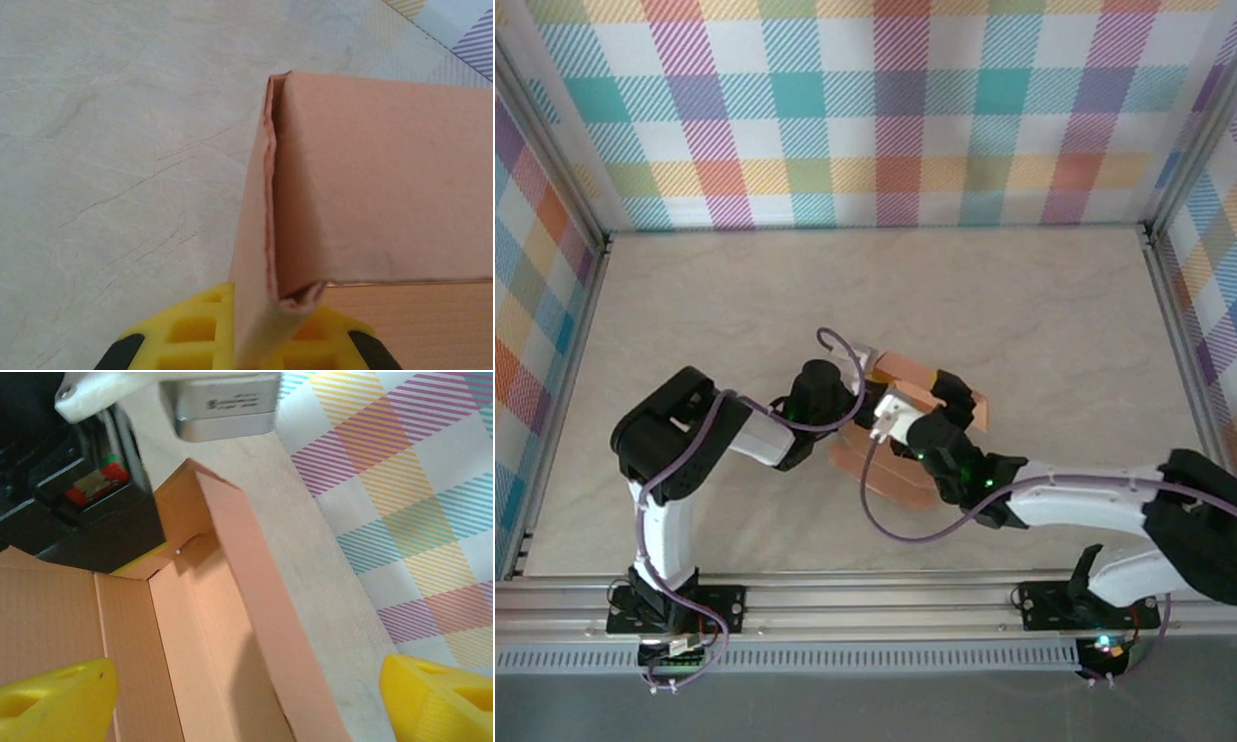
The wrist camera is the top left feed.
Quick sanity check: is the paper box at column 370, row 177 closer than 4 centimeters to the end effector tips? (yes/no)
No
